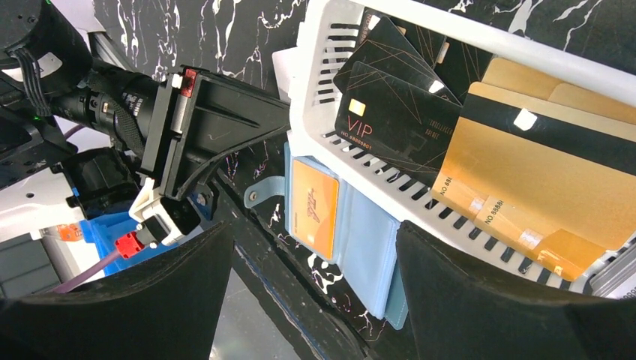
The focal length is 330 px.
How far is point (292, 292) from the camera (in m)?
0.40
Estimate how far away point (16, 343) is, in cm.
4.6
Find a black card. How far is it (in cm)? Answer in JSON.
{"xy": [396, 119], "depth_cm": 20.0}
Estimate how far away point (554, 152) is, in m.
0.15
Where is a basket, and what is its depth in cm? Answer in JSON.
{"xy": [328, 33], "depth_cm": 19.8}
